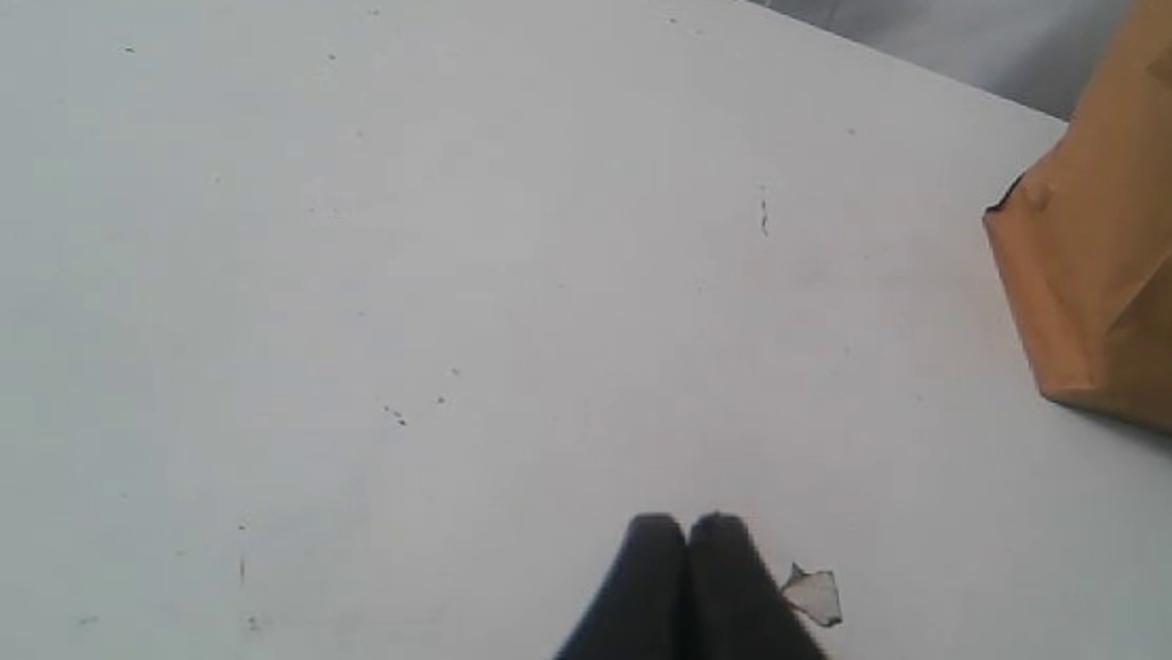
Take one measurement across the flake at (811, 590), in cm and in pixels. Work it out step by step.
True size ≈ 1.8 cm
Edge pixels: (787, 577), (840, 607)
Size in pixels = sqrt((840 - 787)^2 + (607 - 577)^2) = 61 px
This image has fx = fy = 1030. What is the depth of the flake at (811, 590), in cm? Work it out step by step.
Distance = focal length * true size / size in pixels = 1030 * 1.8 / 61 = 30.4 cm
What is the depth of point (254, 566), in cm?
26.2
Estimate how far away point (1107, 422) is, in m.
0.452
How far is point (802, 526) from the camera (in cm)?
34.1
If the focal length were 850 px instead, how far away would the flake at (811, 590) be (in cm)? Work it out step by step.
Distance = focal length * true size / size in pixels = 850 * 1.8 / 61 = 25.1 cm
